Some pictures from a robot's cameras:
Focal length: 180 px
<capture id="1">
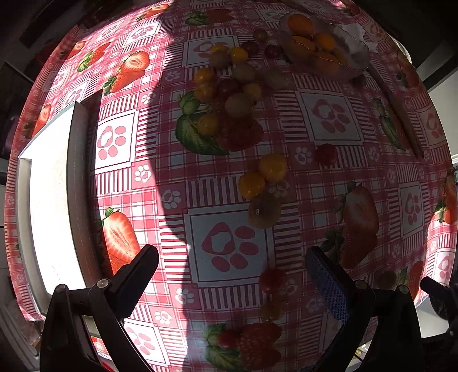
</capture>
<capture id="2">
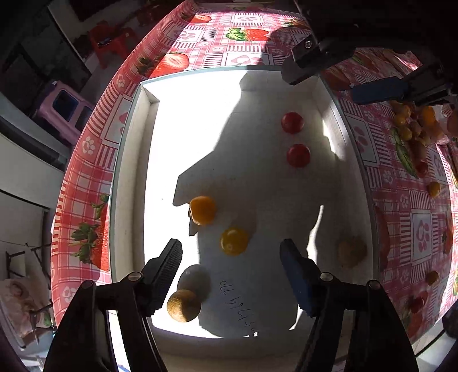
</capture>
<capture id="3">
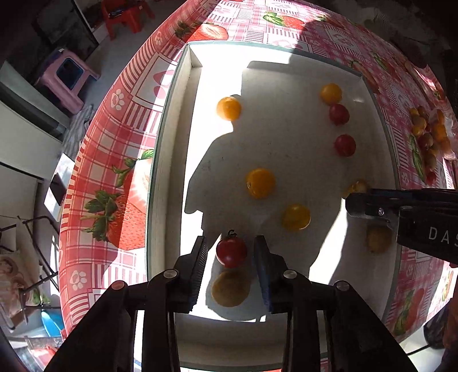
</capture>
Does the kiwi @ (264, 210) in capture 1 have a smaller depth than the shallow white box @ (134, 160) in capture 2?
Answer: Yes.
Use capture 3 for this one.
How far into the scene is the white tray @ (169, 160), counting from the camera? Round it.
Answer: 5 inches.
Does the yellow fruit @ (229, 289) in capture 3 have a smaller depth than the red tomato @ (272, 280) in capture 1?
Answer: Yes.
